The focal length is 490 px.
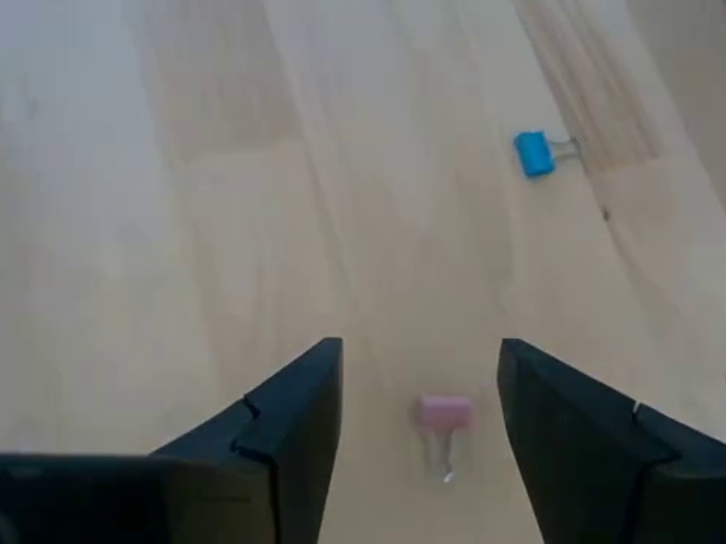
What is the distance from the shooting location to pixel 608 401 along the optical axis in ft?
0.240

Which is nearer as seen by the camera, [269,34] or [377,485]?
[377,485]

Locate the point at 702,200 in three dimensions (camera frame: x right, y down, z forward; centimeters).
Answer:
(12.4, -2.6, 17.7)

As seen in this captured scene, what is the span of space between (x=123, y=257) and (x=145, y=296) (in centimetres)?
1.4

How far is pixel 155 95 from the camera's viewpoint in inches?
6.48

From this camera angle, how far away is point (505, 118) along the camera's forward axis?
17.6 cm

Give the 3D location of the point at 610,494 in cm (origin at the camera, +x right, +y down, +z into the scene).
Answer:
(3.2, 2.9, 6.3)

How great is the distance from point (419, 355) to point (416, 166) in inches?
2.52

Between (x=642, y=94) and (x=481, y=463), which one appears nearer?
(x=481, y=463)

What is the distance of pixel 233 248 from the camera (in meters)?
0.152

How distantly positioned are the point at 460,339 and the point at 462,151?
2.58 inches

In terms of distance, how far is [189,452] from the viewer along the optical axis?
5.9 centimetres

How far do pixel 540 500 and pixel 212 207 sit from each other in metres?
0.122

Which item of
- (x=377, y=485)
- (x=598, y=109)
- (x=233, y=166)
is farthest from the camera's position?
(x=598, y=109)

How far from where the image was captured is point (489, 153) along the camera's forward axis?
0.564 ft

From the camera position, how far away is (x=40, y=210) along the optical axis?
14.9 centimetres

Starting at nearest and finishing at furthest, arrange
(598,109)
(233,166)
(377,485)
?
(377,485)
(233,166)
(598,109)

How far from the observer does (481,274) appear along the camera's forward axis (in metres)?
0.160

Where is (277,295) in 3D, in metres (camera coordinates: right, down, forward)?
(-0.026, 0.007, 0.150)

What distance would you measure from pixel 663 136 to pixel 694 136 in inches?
0.51

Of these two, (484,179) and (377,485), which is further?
(484,179)

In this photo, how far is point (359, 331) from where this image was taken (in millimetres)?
149

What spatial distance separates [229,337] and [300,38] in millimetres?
109
